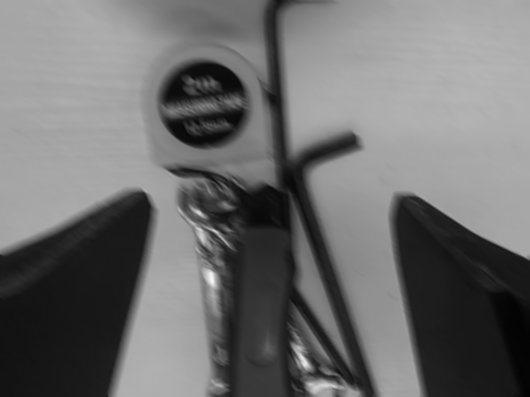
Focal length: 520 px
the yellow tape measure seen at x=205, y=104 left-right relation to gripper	left
